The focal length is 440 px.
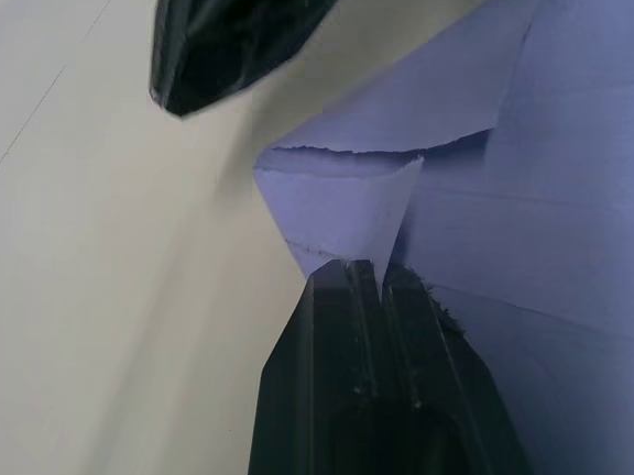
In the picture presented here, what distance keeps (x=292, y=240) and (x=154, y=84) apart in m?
0.048

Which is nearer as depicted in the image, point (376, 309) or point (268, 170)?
point (376, 309)

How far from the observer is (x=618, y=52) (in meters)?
0.095

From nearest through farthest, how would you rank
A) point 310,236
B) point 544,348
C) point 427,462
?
1. point 427,462
2. point 544,348
3. point 310,236

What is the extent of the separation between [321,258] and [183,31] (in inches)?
2.22

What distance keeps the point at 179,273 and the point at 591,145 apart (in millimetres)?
109

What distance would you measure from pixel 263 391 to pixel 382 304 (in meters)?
0.024

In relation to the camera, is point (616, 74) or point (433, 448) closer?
point (433, 448)

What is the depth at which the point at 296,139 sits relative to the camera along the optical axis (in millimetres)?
125

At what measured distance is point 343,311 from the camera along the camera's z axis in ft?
0.226

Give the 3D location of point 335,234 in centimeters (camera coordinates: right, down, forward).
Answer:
(0.4, -0.1, 10.5)

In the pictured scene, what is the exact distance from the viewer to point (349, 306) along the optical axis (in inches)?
2.76

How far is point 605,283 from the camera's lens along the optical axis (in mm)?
74

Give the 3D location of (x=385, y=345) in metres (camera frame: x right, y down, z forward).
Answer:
(0.010, 0.016, 0.065)

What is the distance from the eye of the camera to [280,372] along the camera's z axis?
6.3 centimetres

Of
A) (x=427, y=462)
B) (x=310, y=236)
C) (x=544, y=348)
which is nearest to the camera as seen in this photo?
(x=427, y=462)

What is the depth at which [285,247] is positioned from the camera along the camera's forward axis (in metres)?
0.112

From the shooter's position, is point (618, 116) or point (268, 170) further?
point (268, 170)

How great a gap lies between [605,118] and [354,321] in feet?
0.233

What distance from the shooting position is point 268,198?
0.396 feet

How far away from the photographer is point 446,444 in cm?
5.4

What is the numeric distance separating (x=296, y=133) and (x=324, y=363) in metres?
0.081

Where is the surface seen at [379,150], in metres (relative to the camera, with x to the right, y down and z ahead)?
(0.016, -0.022, 0.109)
